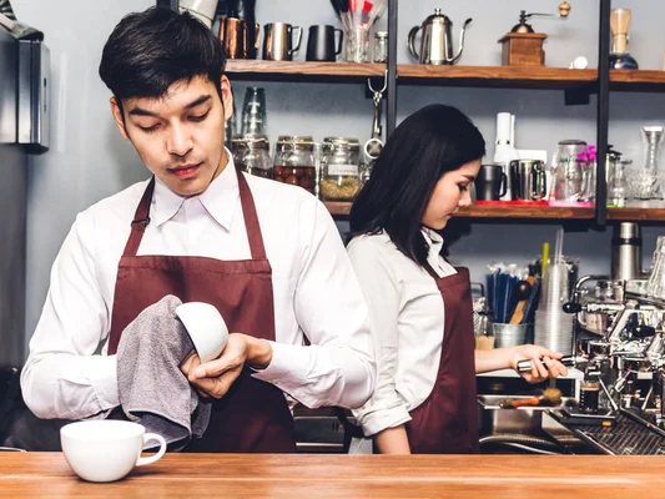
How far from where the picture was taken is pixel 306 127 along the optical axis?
3.44 meters

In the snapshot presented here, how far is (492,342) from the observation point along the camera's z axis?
3.07 metres

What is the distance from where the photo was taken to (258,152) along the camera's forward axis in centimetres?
310

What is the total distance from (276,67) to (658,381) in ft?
5.29

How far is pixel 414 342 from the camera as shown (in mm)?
2090

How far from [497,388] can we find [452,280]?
84cm

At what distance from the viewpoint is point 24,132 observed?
307cm

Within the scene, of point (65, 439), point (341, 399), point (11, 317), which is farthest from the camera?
point (11, 317)

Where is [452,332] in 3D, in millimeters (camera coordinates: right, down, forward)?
(287, 199, 2139)

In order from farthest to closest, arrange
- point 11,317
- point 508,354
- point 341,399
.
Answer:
point 11,317
point 508,354
point 341,399

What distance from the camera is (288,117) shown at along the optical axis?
343 centimetres

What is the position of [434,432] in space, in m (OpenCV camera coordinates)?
(0.24, 0.43, 2.08)

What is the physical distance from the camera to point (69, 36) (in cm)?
333

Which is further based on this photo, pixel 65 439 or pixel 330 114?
pixel 330 114

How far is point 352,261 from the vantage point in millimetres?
2100

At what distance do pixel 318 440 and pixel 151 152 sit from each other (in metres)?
1.46

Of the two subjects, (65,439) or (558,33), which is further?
(558,33)

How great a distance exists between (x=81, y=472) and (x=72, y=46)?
2.50 metres

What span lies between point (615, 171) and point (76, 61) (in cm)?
201

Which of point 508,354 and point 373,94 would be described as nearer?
point 508,354

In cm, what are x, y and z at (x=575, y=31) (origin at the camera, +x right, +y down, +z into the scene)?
(94, -85, 347)

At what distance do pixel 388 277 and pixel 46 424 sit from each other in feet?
3.59

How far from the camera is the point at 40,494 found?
3.65 ft
